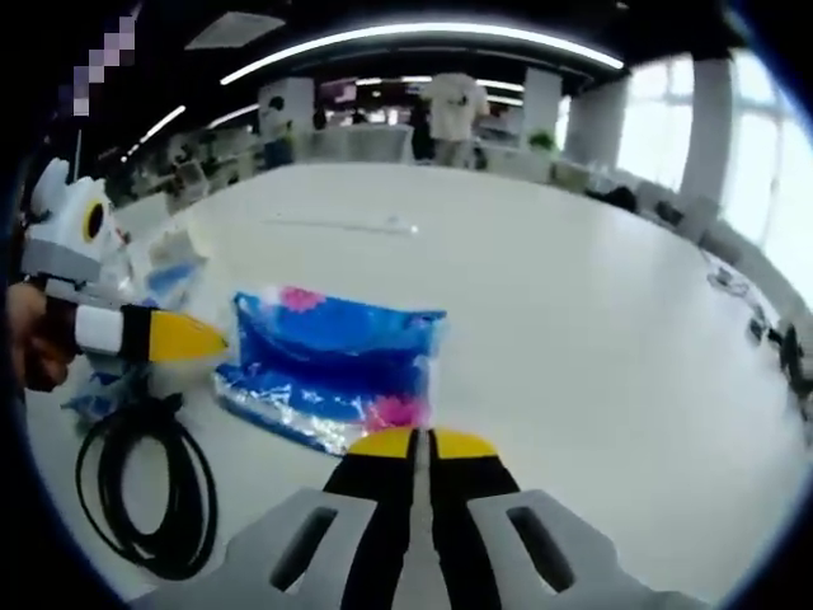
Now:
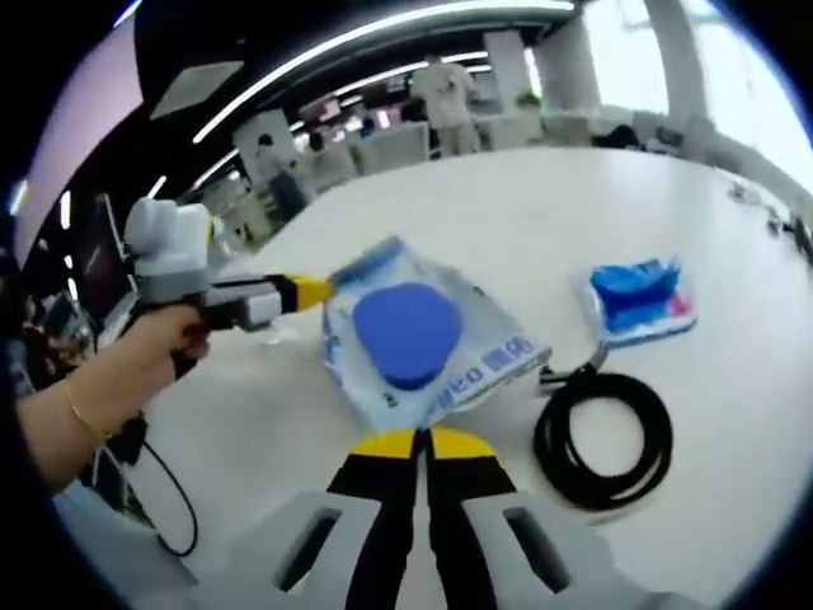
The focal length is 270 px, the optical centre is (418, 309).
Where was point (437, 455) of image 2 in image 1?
on the gripper
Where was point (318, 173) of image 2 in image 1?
[313, 150]
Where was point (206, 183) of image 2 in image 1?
[222, 126]
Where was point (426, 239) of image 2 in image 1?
[251, 230]
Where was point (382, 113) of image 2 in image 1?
[394, 111]
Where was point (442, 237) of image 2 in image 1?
[263, 230]
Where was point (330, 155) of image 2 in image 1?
[329, 136]
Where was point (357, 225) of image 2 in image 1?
[242, 205]
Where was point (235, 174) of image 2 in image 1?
[250, 127]
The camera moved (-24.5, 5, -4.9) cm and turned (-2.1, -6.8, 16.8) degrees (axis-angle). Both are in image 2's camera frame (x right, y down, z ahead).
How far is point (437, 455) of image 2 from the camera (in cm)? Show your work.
Match in image 1: it moves with the camera, so can't triangulate
Estimated depth ≈ 8.4 cm
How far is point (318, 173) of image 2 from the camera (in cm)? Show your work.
Match in image 1: (313, 150)
Lens distortion: too large to triangulate
Estimated depth ≈ 251.7 cm
